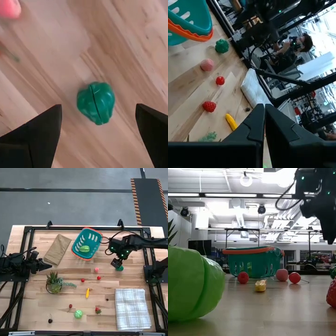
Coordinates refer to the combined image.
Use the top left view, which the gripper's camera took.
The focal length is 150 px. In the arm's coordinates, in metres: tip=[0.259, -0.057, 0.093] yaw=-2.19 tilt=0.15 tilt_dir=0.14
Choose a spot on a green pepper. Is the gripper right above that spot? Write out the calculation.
Green pepper: at (96, 102)
Where the gripper would land: (102, 82)
Gap right in the image ≈ -0.005 m
Gap up in the image ≈ -0.020 m
Image right, in the arm's axes = (cos(yaw), sin(yaw)) = (cos(-2.19), sin(-2.19)) = (-0.580, -0.814)
Image up, in the arm's axes = (-sin(yaw), cos(yaw)) = (0.814, -0.580)
Move = gap right × image right + gap up × image up = -0.005 × (-0.580, -0.814) + (-0.020) × (0.814, -0.580) = (-0.013, 0.016) m
New position = tip + move = (0.259, -0.057) + (-0.013, 0.016) = (0.246, -0.041) m
Distance to move = √((-0.013)² + 0.016²) = 0.021 m
Lined up (within 0.02 m)? 0.021 ≥ 0.02, so no
